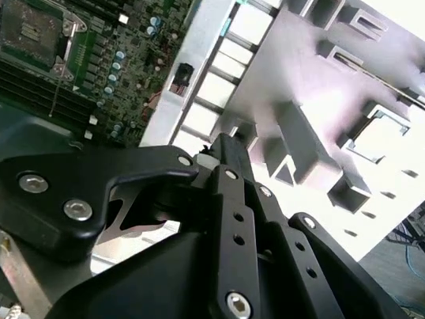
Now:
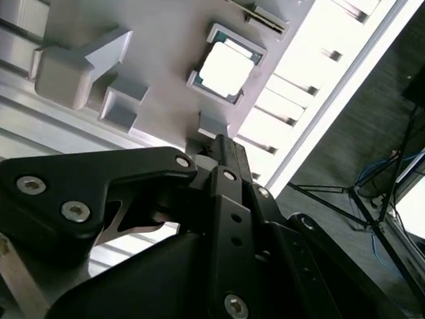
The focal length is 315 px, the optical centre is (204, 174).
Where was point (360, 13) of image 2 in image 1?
out of view
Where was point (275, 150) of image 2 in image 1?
[393, 196]
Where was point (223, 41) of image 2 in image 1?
[380, 117]
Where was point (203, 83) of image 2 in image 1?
[354, 148]
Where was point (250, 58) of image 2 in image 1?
[400, 130]
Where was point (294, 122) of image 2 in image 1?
[416, 175]
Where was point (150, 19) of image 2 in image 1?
[319, 98]
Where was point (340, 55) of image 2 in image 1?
out of view
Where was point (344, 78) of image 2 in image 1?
out of view
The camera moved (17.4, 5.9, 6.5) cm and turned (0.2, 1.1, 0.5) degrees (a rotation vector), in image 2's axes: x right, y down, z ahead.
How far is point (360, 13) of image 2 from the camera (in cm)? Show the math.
Same point in image 1: out of view, so can't triangulate
Depth by eye ≈ 29.4 cm
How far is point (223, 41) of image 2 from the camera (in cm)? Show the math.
Same point in image 1: (380, 117)
Lens distortion: small
Without the rotation = (380, 117) rotated by (-0.2, -1.1, -0.5) degrees = (372, 117)
Disparity in x = 372 - 223 = 149 px
Pixels from centre = 372 - 204 = 168 px
Depth = (focal length * move right - pixels from centre * move ahead) / disparity = (315 * 17.4 - 168 * 6.5) / 149 = (5481 - 1092) / 149 = 4389 / 149 = 29.5 cm
